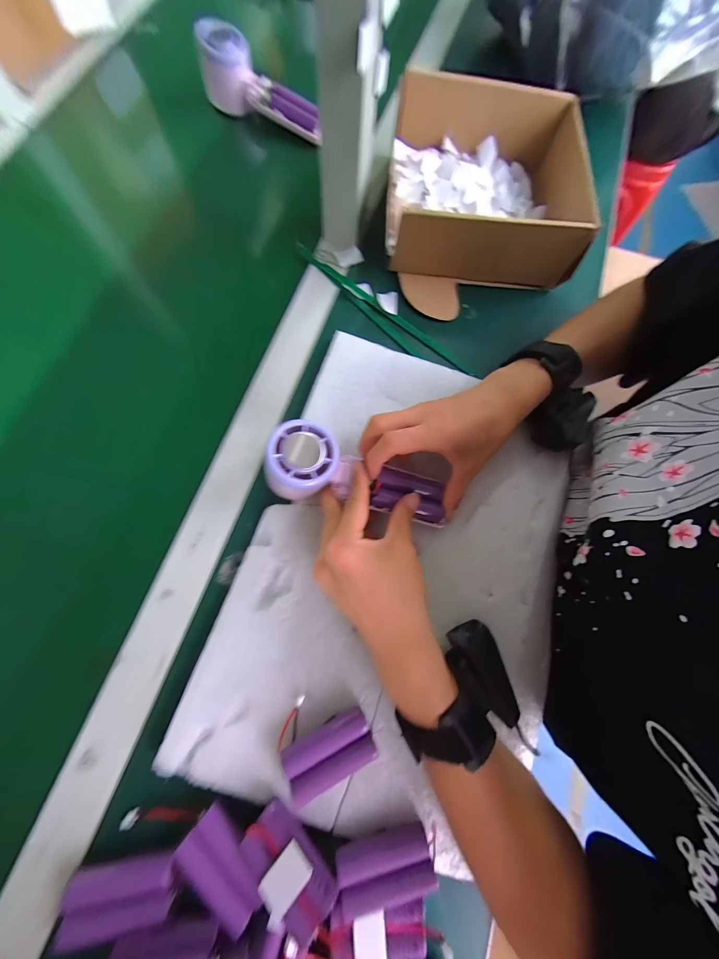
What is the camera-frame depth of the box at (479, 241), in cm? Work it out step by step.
Edges: (451, 73), (451, 321)
True size across the view ≈ 29.1 cm
Size in the image = 321 - 73 = 248 px
Focal length ≈ 310 px
Distance from the camera = focal length · true size / size in the image = 310 · 29.1 / 248 = 36.4 cm
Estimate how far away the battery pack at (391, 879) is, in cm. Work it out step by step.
Edges: (333, 912), (436, 877)
True size across the view ≈ 7.6 cm
Size in the image = √((436 - 333)² + (912 - 877)²) = 109 px
Distance from the camera = focal length · true size / size in the image = 310 · 7.6 / 109 = 21.6 cm
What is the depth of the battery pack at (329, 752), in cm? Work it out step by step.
Edges: (288, 780), (370, 727)
True size across the view ≈ 7.3 cm
Size in the image = √((370 - 288)² + (780 - 727)²) = 98 px
Distance from the camera = focal length · true size / size in the image = 310 · 7.3 / 98 = 23.1 cm
